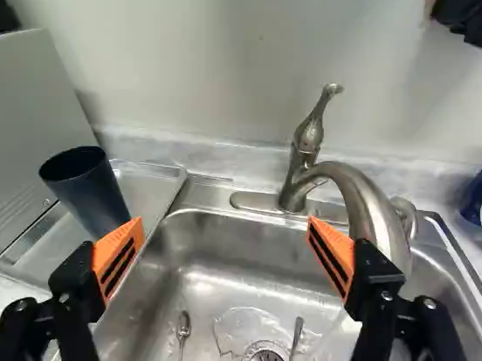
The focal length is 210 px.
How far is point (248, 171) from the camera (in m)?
0.51
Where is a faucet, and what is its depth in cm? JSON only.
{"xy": [389, 226], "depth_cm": 18.2}
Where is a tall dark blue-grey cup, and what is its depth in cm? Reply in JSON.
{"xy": [71, 170], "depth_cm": 33.4}
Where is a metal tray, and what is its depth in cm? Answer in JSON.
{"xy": [150, 185], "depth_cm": 50.4}
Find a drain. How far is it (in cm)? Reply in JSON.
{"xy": [263, 359], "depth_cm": 42.1}
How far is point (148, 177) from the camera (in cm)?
52.8
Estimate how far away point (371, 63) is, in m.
0.34
